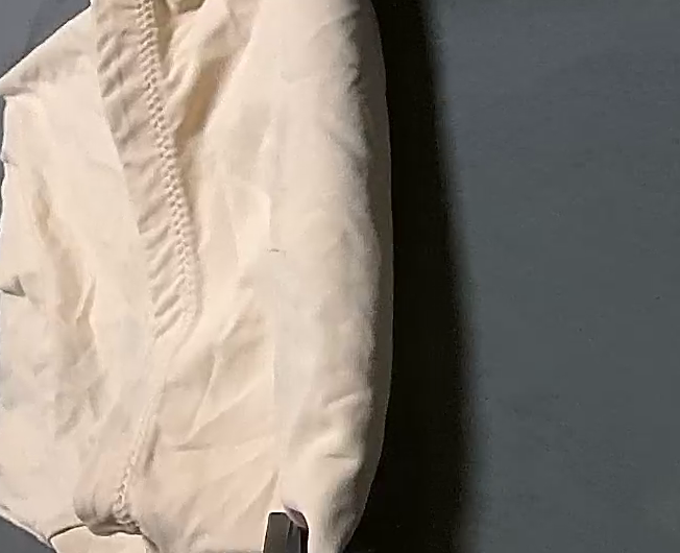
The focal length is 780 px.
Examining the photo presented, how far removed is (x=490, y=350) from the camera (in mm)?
145

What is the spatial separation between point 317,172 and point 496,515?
0.234 ft

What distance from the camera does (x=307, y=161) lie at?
0.456 ft

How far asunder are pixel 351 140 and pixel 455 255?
0.03m

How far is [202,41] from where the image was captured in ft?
0.60

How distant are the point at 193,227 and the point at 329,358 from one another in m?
0.06

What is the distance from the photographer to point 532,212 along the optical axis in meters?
0.14

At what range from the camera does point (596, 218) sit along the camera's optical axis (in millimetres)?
130

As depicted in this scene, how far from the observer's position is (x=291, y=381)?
0.448 feet

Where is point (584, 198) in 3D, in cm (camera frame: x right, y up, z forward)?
(4.3, 1.4, 13.3)

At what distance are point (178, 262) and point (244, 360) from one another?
0.111 ft

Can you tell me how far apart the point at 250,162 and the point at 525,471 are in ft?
0.28

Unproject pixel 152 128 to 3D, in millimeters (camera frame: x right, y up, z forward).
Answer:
(-46, 37, 188)

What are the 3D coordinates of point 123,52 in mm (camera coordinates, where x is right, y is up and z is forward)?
(-55, 58, 190)

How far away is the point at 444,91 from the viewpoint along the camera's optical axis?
15.8 centimetres

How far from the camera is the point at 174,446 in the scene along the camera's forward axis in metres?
0.17

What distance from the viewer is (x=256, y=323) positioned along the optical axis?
0.16 meters
